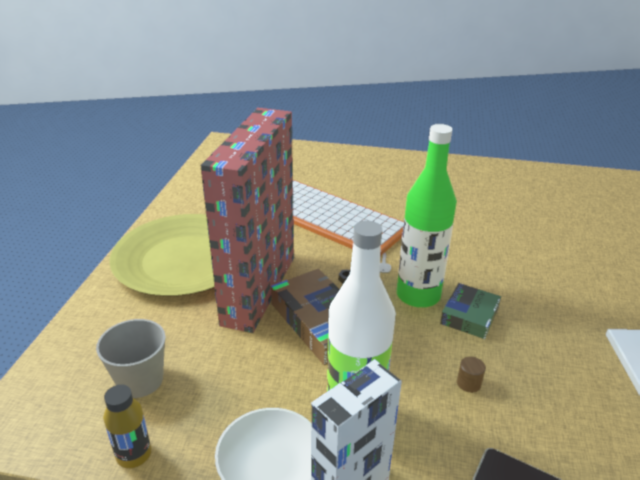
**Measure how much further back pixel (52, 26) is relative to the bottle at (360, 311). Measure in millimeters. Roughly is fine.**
2907 mm

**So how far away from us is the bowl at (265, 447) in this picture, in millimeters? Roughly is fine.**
726 mm

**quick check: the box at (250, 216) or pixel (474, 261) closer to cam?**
the box at (250, 216)

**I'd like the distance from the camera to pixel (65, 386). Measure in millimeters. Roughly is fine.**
809 mm

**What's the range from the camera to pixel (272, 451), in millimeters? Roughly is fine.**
722 mm

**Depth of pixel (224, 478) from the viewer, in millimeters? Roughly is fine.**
665 mm

